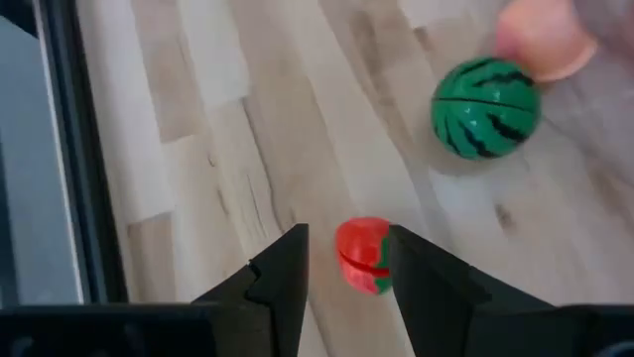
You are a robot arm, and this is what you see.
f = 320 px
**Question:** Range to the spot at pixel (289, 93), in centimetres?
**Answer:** 25.5 centimetres

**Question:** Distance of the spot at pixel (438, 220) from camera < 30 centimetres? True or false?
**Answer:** true

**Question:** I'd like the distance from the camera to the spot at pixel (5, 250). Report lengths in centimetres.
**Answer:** 26.7 centimetres

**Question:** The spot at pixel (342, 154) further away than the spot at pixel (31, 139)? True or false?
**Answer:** false

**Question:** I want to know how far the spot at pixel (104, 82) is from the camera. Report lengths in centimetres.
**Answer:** 28.5 centimetres

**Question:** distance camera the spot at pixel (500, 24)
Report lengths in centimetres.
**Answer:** 20.6 centimetres

